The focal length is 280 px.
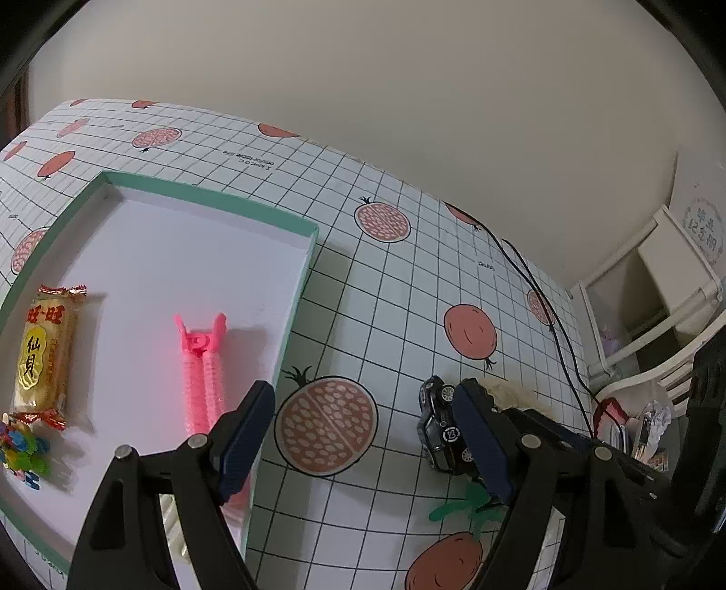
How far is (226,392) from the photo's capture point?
0.148 m

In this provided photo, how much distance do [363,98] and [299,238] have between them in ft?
0.872

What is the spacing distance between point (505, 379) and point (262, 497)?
23.6 centimetres

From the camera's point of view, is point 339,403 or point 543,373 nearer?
point 339,403

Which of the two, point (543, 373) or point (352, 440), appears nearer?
point (352, 440)

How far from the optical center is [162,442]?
11.4cm

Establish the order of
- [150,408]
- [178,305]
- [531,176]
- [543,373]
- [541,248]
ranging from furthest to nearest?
[541,248] > [531,176] > [543,373] > [178,305] > [150,408]

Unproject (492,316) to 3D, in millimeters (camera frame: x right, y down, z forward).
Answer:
(142, 10, 287)

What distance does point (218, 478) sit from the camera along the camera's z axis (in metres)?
0.066

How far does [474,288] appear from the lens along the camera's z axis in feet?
0.981

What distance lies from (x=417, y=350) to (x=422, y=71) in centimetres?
36.1

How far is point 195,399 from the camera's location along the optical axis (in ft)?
0.385

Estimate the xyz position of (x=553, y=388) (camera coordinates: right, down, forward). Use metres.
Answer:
(0.230, 0.100, 0.273)

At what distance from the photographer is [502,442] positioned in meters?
0.072

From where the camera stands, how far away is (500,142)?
0.325 m

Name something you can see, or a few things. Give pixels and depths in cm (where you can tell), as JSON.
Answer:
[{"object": "black cable", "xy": [544, 300]}, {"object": "green-rimmed tray", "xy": [291, 218], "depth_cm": 20.2}, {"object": "yellow snack packet", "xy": [43, 350]}, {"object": "pink hair clip", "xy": [201, 367], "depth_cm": 12.9}, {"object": "toy car", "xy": [442, 430], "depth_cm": 16.2}]

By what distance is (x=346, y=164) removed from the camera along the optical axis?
13.06 inches

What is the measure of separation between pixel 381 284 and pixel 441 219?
0.164 m
